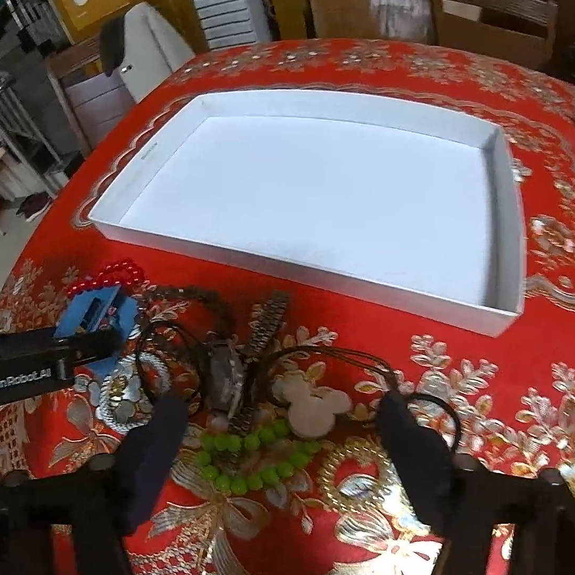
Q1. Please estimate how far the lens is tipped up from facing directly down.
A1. about 32 deg

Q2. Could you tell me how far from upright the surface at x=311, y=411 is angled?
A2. about 72 deg

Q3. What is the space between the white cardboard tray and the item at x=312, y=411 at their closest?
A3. about 5.2 cm

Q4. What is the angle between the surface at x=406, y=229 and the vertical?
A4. about 90 deg

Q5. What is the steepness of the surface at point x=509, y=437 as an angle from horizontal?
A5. about 0 deg

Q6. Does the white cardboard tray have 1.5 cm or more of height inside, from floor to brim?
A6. yes

